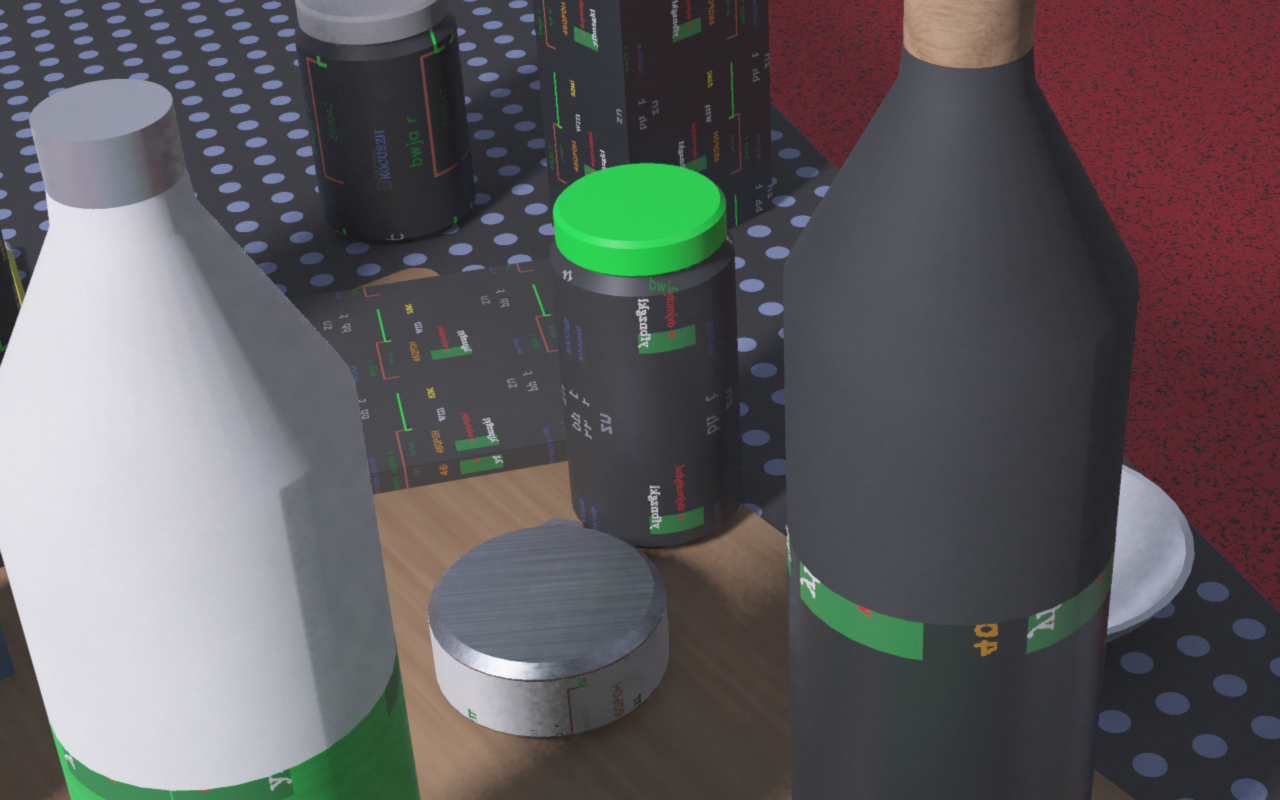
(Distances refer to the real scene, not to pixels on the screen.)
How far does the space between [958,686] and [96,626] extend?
21.7 centimetres

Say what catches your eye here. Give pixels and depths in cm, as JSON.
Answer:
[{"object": "can", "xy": [549, 631], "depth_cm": 71.5}]

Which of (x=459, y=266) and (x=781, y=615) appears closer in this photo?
(x=781, y=615)

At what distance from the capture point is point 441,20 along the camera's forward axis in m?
0.986

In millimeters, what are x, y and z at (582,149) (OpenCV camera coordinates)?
(-27, -119, 981)

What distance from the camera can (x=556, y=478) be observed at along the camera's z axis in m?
0.849

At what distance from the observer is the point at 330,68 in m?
0.970

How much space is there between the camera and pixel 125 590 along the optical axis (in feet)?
1.491

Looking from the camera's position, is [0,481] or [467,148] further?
[467,148]

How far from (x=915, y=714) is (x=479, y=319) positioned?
17.26 inches

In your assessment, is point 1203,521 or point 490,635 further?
point 1203,521

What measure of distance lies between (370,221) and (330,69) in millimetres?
81

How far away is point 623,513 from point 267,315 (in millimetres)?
346

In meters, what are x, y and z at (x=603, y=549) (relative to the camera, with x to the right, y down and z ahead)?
(-0.013, 0.054, 0.751)

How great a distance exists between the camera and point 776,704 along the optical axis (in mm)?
729

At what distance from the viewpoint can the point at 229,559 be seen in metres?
0.455

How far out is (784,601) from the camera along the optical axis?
77.6 cm

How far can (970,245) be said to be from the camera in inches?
18.75
